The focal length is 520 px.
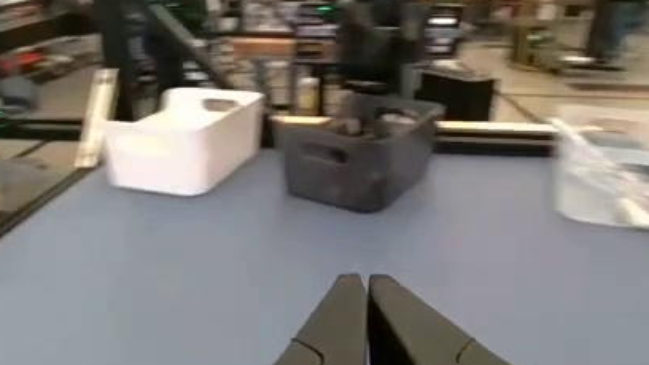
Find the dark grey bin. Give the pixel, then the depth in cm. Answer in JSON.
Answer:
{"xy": [358, 161], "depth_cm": 52.0}

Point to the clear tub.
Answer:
(637,169)

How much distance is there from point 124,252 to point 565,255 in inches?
15.66

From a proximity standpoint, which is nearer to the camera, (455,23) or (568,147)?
(568,147)

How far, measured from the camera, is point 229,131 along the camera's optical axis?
0.61 metres

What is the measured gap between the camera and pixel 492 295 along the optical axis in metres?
0.41

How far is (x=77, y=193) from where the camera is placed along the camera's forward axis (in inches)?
23.05

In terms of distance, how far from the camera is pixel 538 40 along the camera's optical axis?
4.89 meters

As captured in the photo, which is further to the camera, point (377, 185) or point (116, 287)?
point (377, 185)

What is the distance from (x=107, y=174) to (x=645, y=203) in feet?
1.97

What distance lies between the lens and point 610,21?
15.404 feet

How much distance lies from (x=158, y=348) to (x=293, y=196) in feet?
0.91

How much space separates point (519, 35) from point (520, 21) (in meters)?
0.12

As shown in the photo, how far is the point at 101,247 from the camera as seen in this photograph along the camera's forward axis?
468 mm

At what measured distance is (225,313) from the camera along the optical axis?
379mm

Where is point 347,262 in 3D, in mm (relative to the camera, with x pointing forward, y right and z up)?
(453, 20, -70)

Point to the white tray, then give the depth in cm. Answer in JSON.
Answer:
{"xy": [180, 141], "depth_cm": 55.4}

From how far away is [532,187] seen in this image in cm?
62.9

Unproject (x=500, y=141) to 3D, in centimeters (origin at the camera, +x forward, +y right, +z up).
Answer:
(74.8, 24.9, 5.8)

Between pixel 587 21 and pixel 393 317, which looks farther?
pixel 587 21
